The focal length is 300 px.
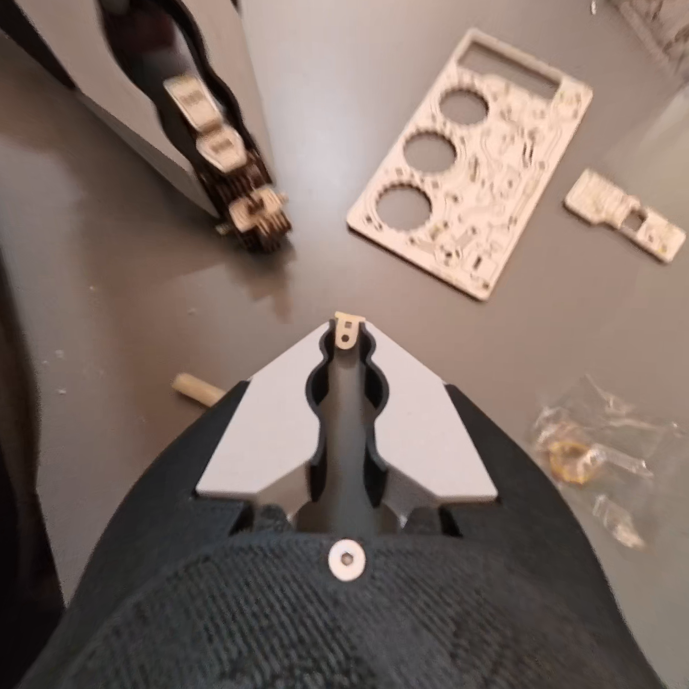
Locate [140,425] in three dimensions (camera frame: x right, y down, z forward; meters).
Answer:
(-0.102, 0.041, 0.152)

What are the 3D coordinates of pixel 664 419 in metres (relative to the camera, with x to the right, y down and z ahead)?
(0.168, 0.039, 0.156)

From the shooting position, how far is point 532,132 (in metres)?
0.191

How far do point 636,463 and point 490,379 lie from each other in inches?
3.04

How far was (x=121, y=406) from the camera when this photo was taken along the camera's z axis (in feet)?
0.506

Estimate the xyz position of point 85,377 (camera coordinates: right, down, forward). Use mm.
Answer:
(-133, 17, 157)

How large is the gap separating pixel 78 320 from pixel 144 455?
81 millimetres

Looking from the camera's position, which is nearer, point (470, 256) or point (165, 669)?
point (165, 669)

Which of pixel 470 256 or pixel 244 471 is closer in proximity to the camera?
pixel 244 471

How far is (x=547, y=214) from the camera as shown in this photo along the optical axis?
182mm

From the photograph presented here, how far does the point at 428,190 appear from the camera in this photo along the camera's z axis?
182 mm

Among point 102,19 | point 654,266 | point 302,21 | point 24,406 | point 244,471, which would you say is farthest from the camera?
point 302,21

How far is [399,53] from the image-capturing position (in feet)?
0.673

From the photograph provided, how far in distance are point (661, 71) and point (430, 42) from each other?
0.157 meters

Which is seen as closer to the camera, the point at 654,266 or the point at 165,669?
the point at 165,669

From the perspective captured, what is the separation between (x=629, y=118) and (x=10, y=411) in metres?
0.389

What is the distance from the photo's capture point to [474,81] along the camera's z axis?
0.648ft

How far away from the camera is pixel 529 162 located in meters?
0.187

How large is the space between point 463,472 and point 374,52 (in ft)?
0.860

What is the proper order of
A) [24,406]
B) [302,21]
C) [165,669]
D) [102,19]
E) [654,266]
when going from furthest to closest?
[302,21] → [654,266] → [24,406] → [102,19] → [165,669]

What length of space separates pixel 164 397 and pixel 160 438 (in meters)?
0.020

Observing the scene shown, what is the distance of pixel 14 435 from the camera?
143 mm

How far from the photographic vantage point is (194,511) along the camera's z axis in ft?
0.198
